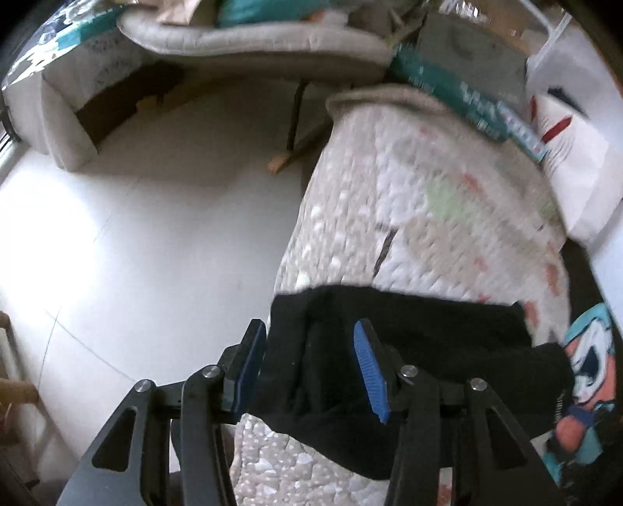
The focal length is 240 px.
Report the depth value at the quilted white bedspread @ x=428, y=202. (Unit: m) 0.27
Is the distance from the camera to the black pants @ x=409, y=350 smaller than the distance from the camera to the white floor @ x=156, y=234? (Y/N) Y.
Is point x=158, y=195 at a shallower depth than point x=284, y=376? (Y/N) N.
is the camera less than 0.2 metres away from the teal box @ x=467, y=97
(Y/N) N.
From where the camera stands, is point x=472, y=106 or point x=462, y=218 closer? point x=462, y=218
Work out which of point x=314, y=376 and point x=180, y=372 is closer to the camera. point x=314, y=376
